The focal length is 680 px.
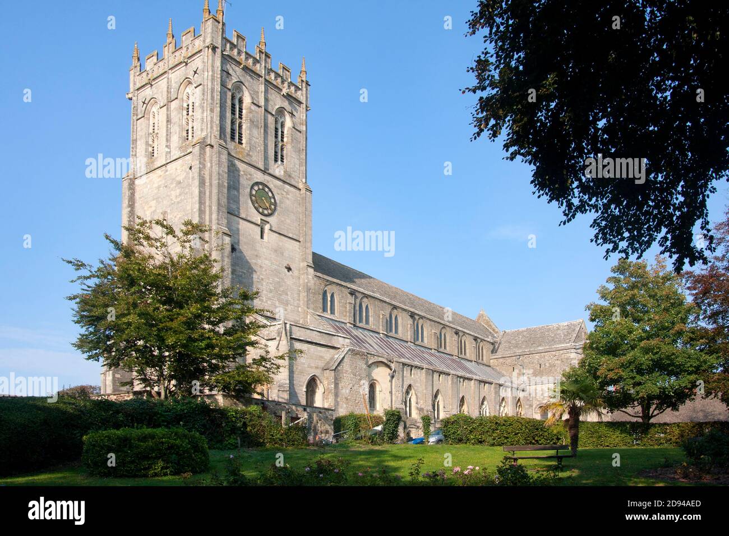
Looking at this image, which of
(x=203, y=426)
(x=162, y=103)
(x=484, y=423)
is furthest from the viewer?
(x=162, y=103)

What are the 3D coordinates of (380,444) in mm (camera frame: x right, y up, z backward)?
(713, -7888, -30266)

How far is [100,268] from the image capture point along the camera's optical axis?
32.8 metres

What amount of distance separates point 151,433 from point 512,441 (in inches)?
699

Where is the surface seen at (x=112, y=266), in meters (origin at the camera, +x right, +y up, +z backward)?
(-12.59, 0.07, -33.91)

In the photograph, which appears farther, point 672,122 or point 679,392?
point 679,392

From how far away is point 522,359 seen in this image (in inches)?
3007

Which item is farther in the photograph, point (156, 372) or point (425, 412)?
point (425, 412)

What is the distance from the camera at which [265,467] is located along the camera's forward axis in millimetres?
18078

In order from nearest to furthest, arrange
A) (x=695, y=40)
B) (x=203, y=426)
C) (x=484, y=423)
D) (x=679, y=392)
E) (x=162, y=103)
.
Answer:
(x=695, y=40), (x=203, y=426), (x=484, y=423), (x=679, y=392), (x=162, y=103)

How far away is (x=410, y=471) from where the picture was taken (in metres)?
15.6

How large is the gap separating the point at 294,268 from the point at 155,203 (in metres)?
10.6

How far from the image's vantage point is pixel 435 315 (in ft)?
231

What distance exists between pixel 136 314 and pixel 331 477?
1608cm

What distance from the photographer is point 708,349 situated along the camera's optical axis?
37.3 m

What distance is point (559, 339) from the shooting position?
75.9 m

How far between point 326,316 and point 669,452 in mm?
29591

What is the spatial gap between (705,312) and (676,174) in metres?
19.8

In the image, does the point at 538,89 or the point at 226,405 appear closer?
the point at 538,89

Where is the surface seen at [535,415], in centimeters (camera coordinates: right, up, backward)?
(1745, -1510, -6938)

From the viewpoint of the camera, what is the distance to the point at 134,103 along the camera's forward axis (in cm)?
5047

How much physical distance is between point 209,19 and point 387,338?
1139 inches

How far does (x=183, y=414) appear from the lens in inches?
968
